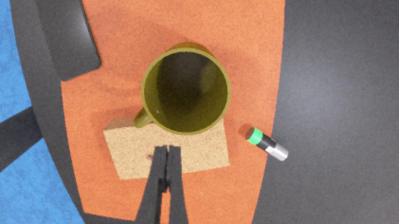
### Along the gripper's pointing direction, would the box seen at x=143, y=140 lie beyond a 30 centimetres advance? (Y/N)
N.

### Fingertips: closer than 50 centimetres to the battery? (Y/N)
Y.

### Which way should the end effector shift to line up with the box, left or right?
left

